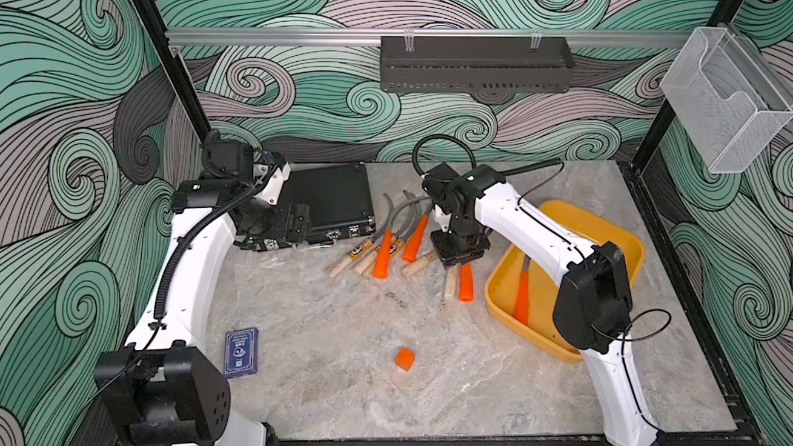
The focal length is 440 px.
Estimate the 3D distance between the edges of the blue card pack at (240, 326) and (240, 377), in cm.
10.0
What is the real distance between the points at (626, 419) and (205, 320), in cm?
57.6
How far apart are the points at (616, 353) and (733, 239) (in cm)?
53.6
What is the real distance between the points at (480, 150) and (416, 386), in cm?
66.6
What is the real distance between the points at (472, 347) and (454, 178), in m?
0.37
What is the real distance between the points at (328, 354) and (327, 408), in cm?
10.2
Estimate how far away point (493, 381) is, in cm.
86.0
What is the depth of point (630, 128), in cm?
119.1
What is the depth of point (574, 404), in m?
0.83
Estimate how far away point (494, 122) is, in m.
1.18
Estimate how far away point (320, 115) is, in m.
1.16
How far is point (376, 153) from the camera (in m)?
1.25
